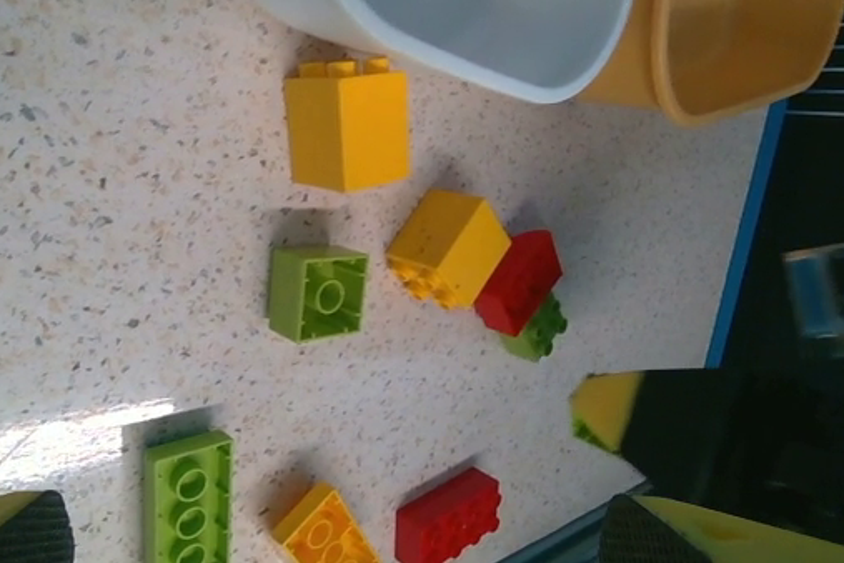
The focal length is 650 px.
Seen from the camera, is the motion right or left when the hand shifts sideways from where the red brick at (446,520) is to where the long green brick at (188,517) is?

Left.

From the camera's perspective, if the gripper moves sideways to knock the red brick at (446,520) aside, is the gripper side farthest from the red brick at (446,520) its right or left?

Left.

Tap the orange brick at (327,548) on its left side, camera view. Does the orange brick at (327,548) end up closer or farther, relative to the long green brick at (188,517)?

Farther.

